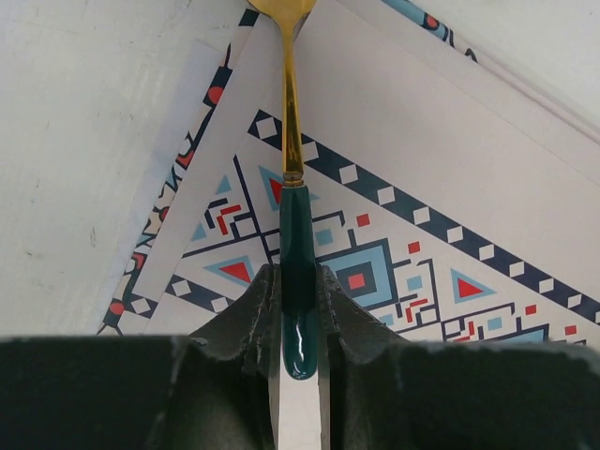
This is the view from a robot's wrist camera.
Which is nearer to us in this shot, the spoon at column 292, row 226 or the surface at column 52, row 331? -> Closer: the spoon at column 292, row 226
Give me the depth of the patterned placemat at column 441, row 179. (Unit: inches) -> Looks like 5.9 in.
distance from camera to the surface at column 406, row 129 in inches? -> 5.6 in.
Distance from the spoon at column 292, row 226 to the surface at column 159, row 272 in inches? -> Around 2.5 in, point to point.
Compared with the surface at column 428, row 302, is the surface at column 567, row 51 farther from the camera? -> No
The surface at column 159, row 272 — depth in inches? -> 6.2 in.
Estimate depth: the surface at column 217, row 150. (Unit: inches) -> Its depth is about 5.5 in.
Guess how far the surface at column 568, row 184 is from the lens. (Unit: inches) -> Somewhere near 6.1 in.
